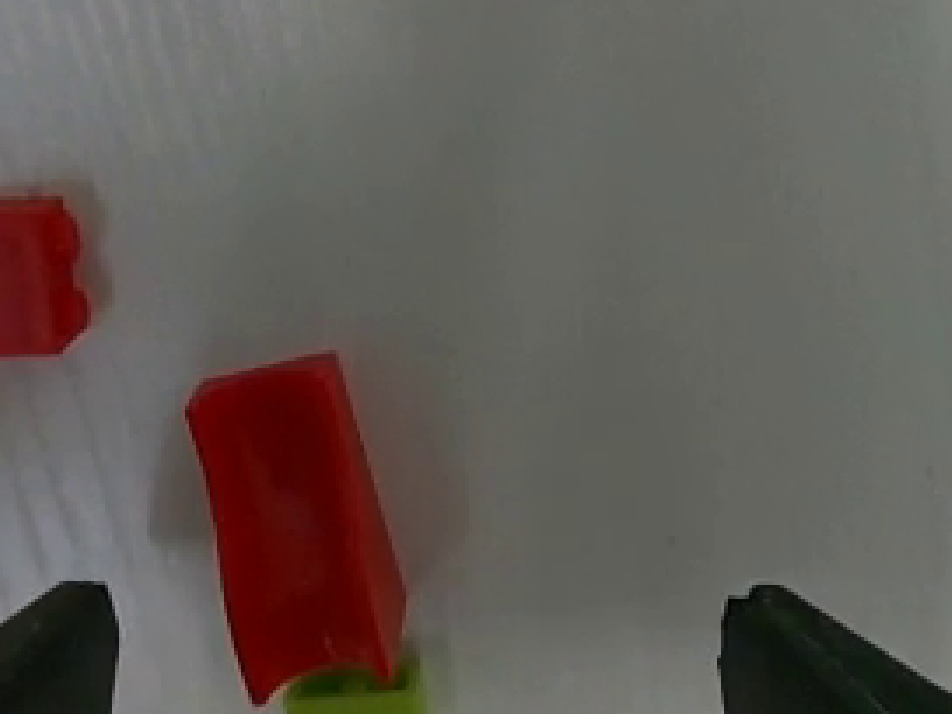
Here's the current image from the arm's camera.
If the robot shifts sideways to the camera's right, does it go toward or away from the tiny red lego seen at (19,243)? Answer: Away from
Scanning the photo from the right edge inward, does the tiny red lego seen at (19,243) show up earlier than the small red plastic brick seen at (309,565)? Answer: No
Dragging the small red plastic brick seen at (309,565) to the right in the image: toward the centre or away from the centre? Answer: Toward the centre
